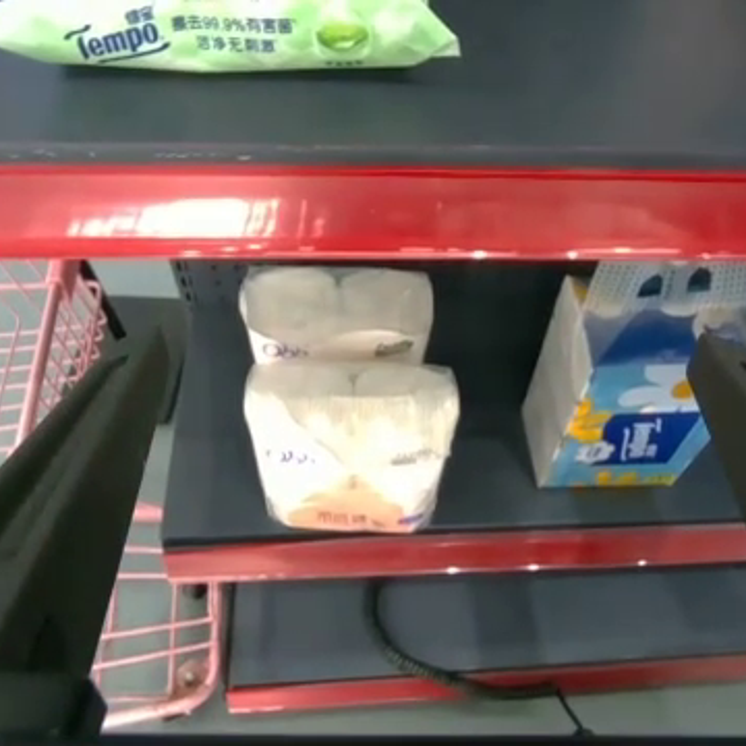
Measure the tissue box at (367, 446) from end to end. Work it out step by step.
Real span ≈ 15.8 cm
Edge pixels: (254, 443), (449, 449)
Span in pixels = √((449 - 254)² + (449 - 443)²) = 195 px
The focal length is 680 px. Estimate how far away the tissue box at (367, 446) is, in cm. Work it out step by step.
Distance = focal length × real span / span in pixels = 680 × 15.8 / 195 = 55.1 cm
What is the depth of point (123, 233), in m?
0.299
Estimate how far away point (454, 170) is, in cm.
29.5
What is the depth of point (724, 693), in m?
1.104
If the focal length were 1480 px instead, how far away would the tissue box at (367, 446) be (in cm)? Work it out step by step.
Distance = focal length × real span / span in pixels = 1480 × 15.8 / 195 = 119.9 cm
